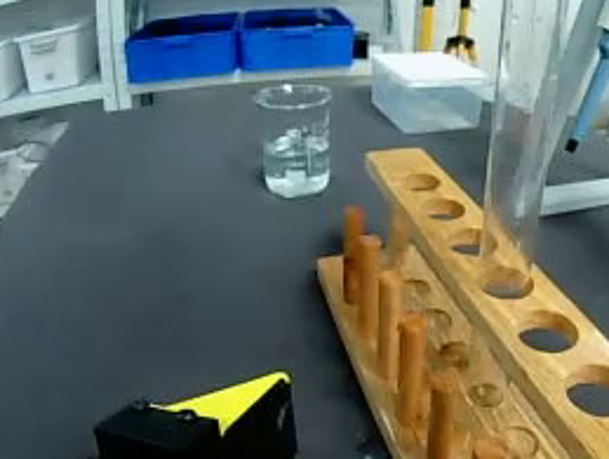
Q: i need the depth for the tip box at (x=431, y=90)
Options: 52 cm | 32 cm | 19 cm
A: 52 cm
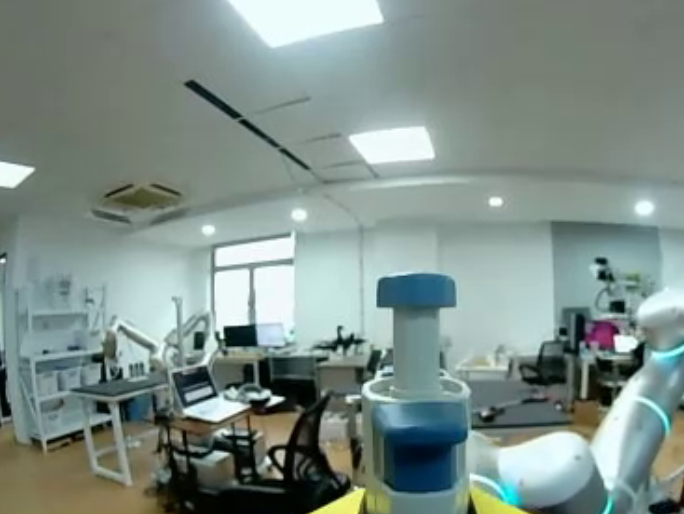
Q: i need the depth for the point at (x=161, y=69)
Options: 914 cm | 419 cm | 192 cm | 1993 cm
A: 192 cm
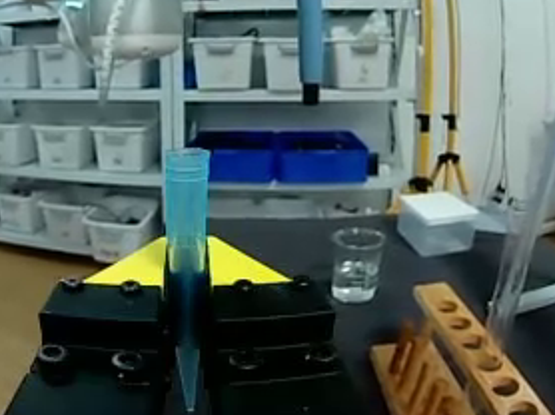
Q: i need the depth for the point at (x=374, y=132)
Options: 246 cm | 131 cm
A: 246 cm
